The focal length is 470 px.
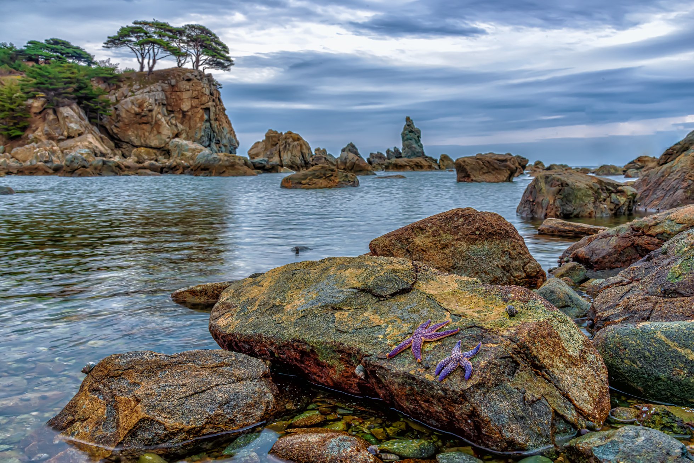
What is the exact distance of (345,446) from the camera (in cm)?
310

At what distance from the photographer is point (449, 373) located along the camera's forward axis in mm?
3277

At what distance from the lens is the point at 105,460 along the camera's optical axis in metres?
3.18

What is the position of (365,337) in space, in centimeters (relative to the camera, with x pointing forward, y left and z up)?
(395, -15, -90)

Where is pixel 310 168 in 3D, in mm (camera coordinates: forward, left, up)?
(39312, 3068, 5312)

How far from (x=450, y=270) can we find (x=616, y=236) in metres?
3.64

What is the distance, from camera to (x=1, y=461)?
10.5ft

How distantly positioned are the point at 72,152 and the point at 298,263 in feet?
206

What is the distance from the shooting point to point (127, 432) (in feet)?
10.9

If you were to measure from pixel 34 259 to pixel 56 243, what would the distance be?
2.23 meters

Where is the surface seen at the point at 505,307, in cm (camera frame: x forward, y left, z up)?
(397, -136, -65)

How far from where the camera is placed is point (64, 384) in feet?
14.2

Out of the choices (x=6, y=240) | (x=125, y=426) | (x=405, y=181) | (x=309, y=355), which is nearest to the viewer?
(x=125, y=426)

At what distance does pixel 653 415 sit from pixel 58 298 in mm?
7525

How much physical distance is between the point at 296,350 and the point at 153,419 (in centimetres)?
130

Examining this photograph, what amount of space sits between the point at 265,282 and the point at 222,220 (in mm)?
12583

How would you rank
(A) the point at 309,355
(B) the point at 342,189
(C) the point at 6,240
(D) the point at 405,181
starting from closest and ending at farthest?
(A) the point at 309,355 < (C) the point at 6,240 < (B) the point at 342,189 < (D) the point at 405,181

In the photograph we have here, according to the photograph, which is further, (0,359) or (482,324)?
(0,359)

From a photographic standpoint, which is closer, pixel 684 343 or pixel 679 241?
pixel 684 343

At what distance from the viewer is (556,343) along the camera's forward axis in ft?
11.8

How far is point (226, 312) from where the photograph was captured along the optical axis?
5.12 m

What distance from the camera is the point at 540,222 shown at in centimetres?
1608

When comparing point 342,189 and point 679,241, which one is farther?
point 342,189
